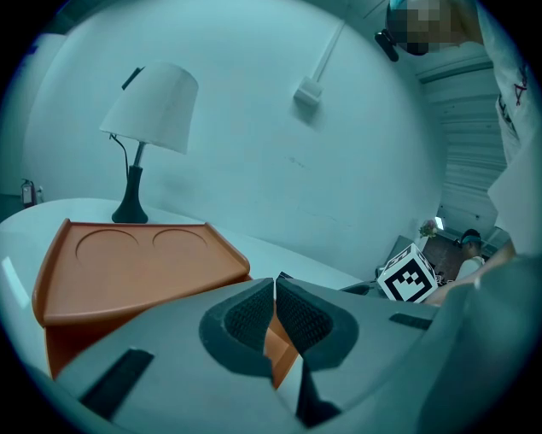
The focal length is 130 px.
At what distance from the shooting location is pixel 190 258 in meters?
0.156

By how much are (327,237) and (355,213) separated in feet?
0.614

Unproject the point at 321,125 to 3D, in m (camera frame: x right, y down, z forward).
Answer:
(0.192, -0.353, 0.413)

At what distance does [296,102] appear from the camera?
1.218ft

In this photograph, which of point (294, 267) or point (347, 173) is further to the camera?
point (347, 173)

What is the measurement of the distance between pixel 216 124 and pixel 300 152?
0.303 metres

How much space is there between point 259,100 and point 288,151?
20.9cm

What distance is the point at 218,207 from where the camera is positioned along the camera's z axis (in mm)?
426

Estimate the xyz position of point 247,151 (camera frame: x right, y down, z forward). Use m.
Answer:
(-0.080, -0.216, 0.396)

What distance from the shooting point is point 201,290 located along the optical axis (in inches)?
4.83

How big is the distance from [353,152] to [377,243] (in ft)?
1.885

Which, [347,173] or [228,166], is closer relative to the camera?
[228,166]

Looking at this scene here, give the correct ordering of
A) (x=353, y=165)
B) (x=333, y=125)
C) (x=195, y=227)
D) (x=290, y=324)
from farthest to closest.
(x=353, y=165), (x=333, y=125), (x=195, y=227), (x=290, y=324)

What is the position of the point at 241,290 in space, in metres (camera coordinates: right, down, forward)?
(-0.021, 0.053, 0.085)

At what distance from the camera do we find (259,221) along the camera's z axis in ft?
1.541

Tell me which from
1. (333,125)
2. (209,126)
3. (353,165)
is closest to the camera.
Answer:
(209,126)

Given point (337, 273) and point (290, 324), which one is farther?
point (337, 273)

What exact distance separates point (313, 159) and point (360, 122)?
1.071ft

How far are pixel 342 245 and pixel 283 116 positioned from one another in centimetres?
62.5

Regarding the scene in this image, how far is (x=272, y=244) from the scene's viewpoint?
0.478 metres

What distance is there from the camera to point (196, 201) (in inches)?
15.99

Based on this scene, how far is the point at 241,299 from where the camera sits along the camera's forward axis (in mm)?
72

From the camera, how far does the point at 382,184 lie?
1.810 feet
